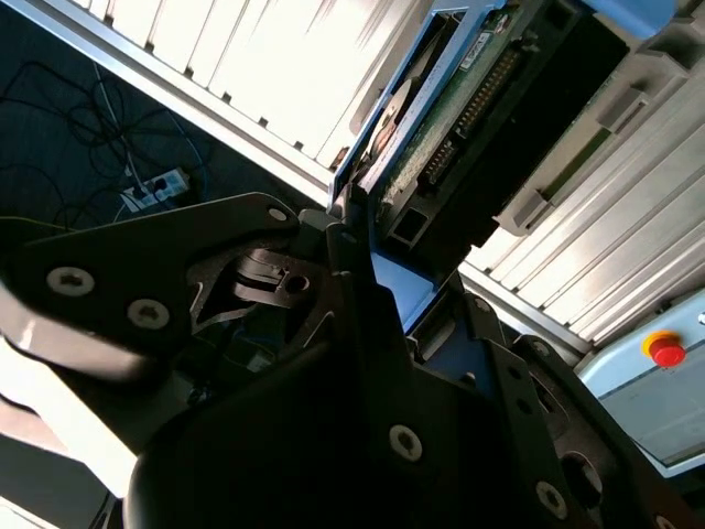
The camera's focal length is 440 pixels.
pixel (118, 327) depth from viewpoint (metres): 0.066
pixel (148, 143) → pixel (499, 261) length (metres): 1.193
pixel (85, 129) depth (metres): 1.293
distance camera to pixel (470, 215) (metres): 0.129
closest to lens, pixel (499, 261) or pixel (148, 143): pixel (499, 261)
measured depth of pixel (170, 277) (metres): 0.079
depth reading for pixel (58, 477) (metres): 0.808
